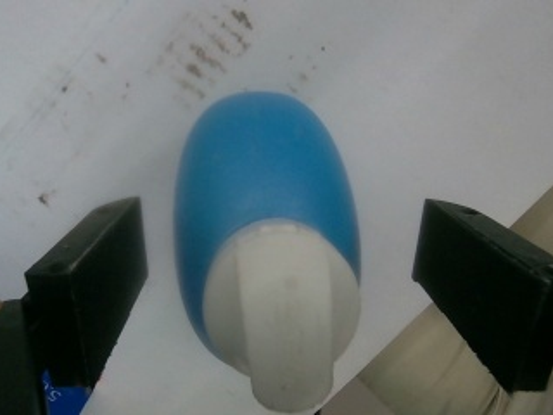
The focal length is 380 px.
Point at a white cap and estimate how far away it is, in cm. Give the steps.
Position in the image: (282, 298)
Edges: (250, 378), (310, 231)
Span in pixels = √((310 − 250)² + (378 − 231)²) = 159 px
Actual span ≈ 3.0 cm
Depth = focal length × actual span / span in pixels = 380 × 3.0 / 159 = 7.2 cm
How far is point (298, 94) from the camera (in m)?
0.25
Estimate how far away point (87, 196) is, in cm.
25.7
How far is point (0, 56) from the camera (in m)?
0.24
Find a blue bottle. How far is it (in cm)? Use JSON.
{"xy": [266, 249], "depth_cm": 7.2}
